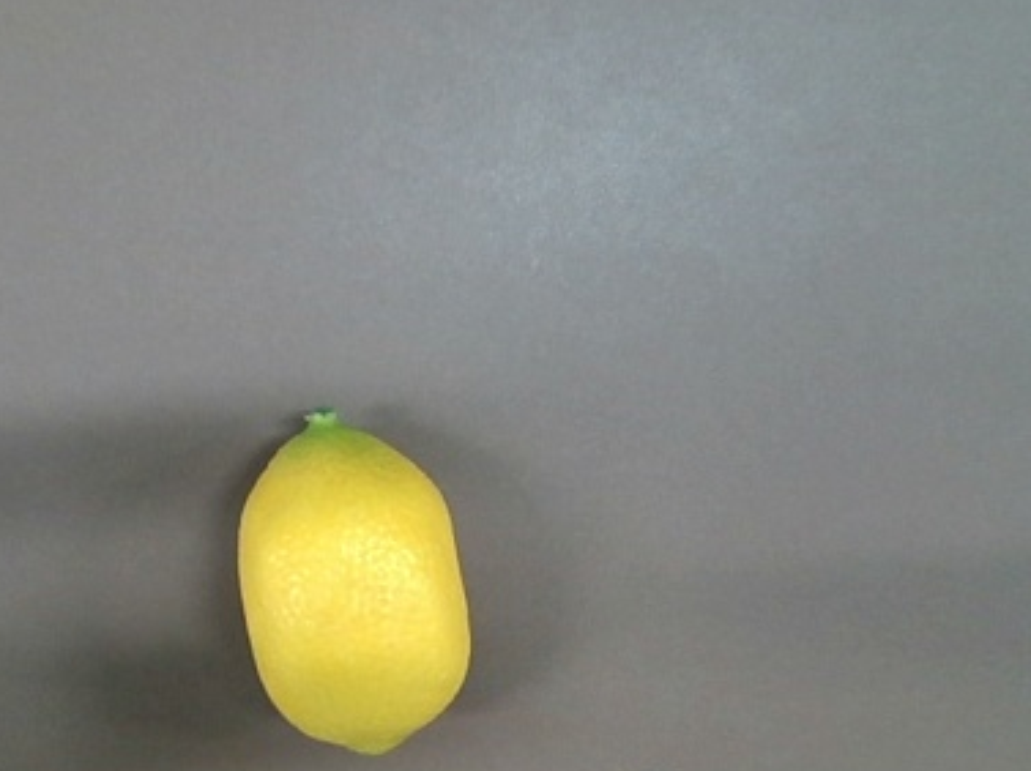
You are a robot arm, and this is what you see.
The estimated depth of the lemon from the camera is 26.0 centimeters.
A gripper closing on the lemon needs an opening of about 5.7 centimeters.
The longest visible dimension of the lemon is 9.4 centimeters.
